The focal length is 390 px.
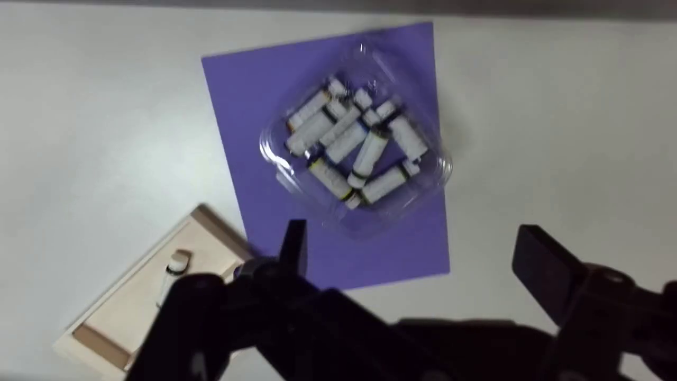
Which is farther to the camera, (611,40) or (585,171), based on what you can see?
(585,171)

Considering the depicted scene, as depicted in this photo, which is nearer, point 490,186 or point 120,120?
point 120,120

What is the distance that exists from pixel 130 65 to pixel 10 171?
20.3 cm

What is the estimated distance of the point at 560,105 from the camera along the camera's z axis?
47.4 cm

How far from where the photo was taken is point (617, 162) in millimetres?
500

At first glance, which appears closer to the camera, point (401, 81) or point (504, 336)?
point (504, 336)

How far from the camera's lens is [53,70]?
437 millimetres

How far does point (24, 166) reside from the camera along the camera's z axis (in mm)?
467

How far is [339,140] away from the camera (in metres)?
0.442

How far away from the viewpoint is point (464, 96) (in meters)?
0.465

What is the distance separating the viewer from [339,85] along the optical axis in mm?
442

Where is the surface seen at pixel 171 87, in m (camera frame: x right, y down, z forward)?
(-0.195, -0.121, 0.447)

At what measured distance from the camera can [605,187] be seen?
510mm

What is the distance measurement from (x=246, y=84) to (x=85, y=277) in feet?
1.109

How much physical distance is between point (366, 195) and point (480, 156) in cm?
15.6

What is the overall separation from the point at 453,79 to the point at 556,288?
0.372 metres

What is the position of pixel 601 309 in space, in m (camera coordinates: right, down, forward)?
(0.062, 0.028, 0.093)

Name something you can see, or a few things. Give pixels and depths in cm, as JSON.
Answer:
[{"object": "purple sheet", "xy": [254, 174], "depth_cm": 48.0}, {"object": "box", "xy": [141, 299], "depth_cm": 52.7}]
